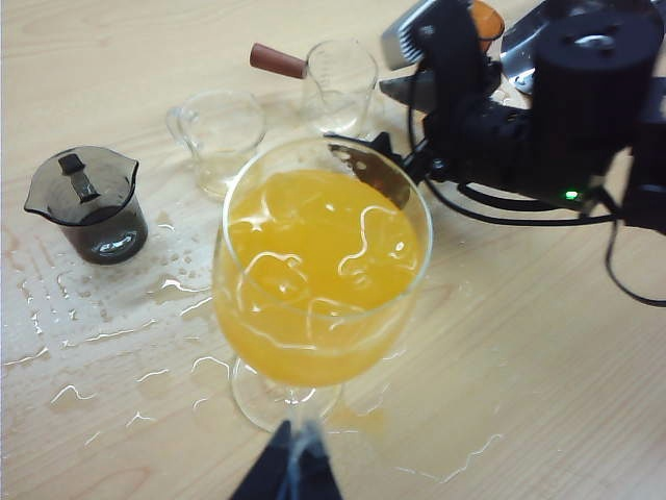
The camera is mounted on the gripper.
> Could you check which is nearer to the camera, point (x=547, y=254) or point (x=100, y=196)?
Point (x=100, y=196).
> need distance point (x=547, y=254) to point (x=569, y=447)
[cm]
15.2 cm.
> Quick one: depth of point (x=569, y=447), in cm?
32.7 cm.
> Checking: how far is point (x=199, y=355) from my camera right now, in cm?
31.4 cm.
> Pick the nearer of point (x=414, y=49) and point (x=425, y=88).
Point (x=414, y=49).
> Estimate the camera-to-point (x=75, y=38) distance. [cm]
42.6 cm.
